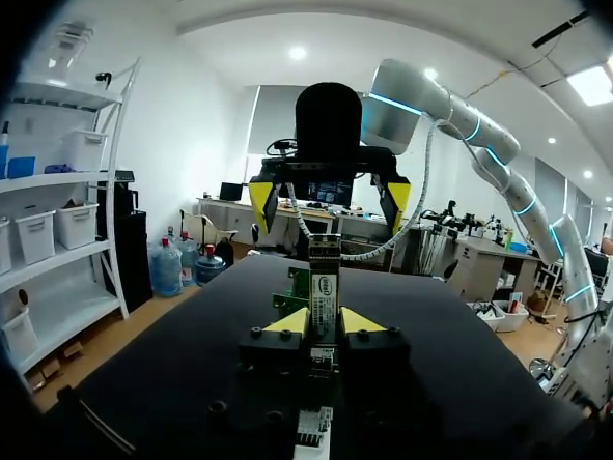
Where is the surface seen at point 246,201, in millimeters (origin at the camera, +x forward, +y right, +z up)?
(2815, -803, 376)

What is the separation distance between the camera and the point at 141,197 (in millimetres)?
1655

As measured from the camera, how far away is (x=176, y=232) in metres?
2.295

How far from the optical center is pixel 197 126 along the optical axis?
7.384ft

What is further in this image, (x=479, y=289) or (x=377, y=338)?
(x=479, y=289)

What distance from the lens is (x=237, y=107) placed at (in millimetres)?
2979

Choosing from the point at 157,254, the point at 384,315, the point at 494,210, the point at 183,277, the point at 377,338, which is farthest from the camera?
the point at 494,210

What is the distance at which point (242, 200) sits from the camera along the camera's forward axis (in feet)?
9.285

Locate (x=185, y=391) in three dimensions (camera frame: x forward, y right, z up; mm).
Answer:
(183, -155, -198)

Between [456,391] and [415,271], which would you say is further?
[415,271]

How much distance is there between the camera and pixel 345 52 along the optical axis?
1.739 m

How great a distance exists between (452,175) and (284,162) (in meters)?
3.263

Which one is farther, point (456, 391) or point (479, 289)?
point (479, 289)

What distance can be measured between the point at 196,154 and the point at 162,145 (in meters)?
0.630

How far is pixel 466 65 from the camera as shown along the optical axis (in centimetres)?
124.8

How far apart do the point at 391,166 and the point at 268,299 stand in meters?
0.382

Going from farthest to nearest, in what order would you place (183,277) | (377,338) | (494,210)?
(494,210) → (183,277) → (377,338)

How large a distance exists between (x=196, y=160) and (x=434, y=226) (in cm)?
301.3

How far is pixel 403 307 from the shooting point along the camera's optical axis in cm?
47.3

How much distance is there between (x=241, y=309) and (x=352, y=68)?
109.26 inches

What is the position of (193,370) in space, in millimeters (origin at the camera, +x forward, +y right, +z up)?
(223, -159, -190)

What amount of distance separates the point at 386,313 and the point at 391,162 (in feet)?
1.204

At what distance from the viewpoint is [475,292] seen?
1501 mm
